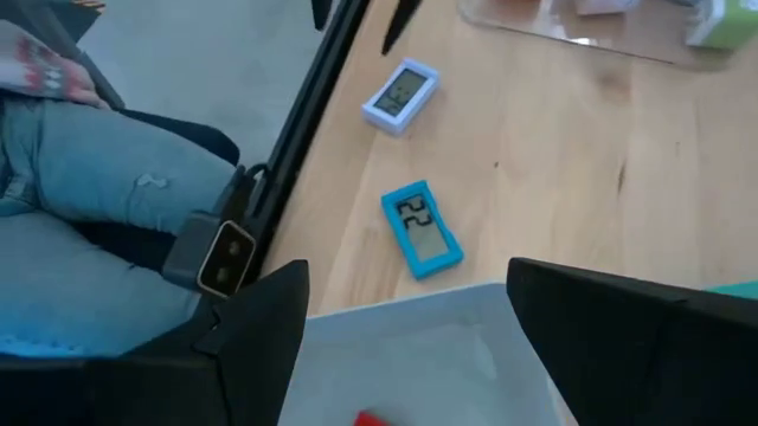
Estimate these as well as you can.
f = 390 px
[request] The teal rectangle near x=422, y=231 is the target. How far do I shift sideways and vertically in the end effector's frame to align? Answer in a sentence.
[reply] Go 1.9 centimeters to the right and 4.9 centimeters down.
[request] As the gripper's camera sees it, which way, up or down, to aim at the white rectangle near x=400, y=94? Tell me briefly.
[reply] Looks like up.
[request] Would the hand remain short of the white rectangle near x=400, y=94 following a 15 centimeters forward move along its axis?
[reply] yes
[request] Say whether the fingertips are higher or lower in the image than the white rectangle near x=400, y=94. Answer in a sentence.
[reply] The fingertips are lower in the image.
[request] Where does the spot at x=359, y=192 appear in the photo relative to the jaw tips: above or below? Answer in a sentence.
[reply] In the photo, the spot at x=359, y=192 is above the jaw tips.
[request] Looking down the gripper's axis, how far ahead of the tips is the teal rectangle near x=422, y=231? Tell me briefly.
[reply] Around 14.5 centimeters to go.
